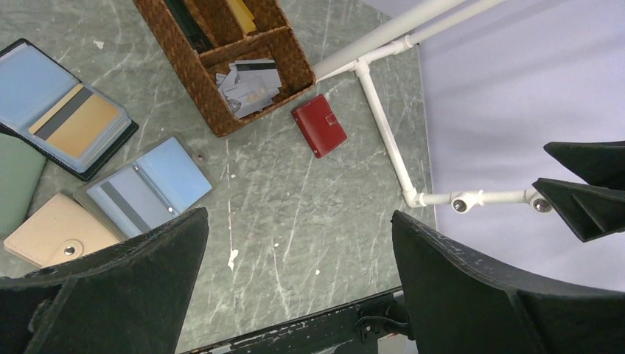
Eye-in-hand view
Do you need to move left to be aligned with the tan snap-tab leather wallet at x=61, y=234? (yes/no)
yes
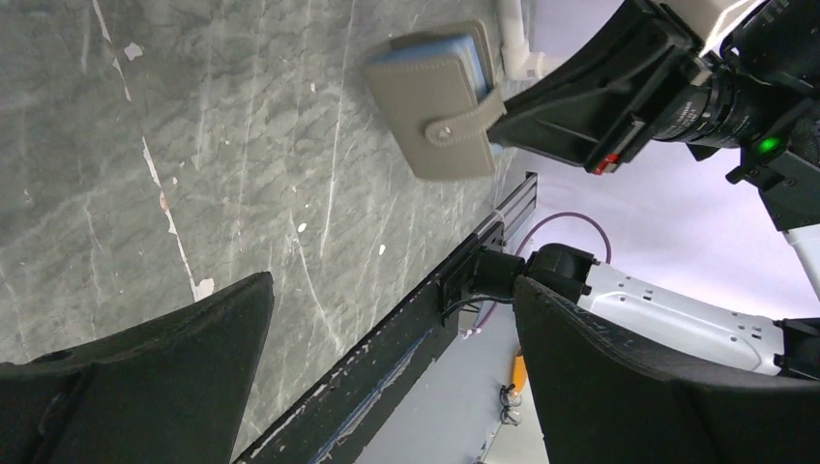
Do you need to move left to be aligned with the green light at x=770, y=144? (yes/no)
no
